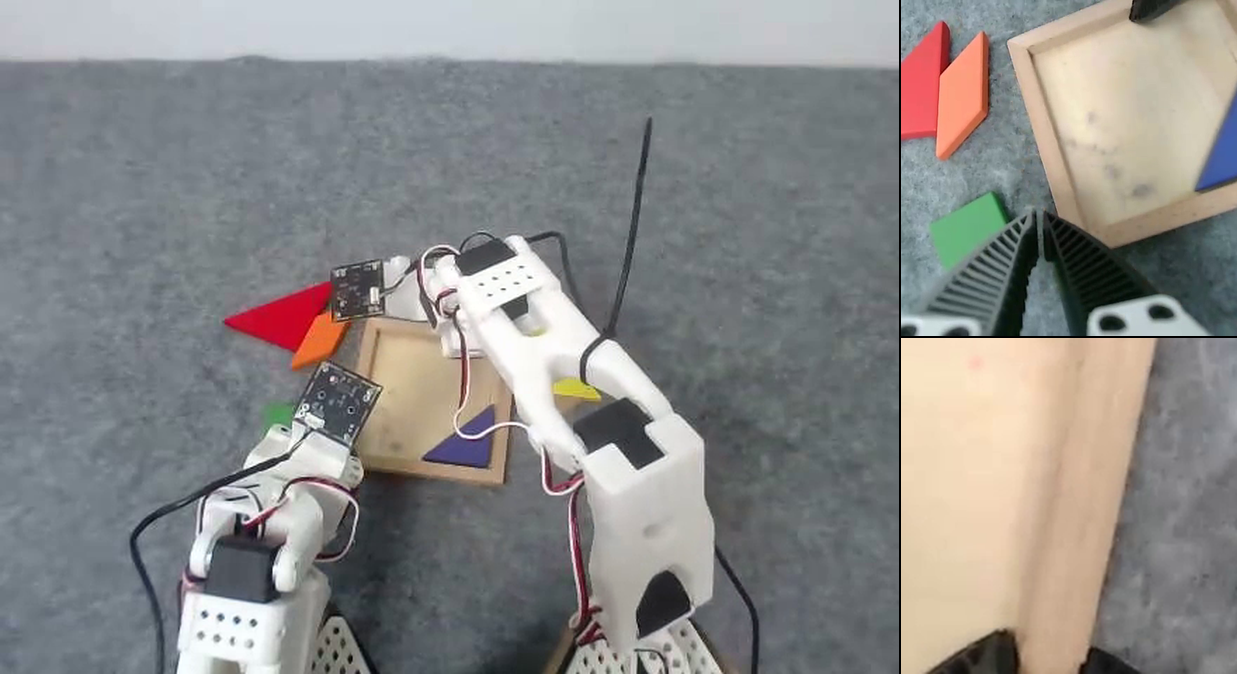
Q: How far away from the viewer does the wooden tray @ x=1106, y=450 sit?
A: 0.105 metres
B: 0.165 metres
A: A
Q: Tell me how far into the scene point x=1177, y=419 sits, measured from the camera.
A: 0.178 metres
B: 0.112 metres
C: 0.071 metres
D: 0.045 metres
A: B
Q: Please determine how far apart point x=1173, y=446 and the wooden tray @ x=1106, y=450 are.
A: 0.014 metres
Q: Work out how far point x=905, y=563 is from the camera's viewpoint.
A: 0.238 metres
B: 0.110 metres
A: B
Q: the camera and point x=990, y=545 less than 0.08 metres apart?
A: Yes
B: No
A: B
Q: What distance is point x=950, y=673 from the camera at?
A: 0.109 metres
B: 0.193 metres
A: A
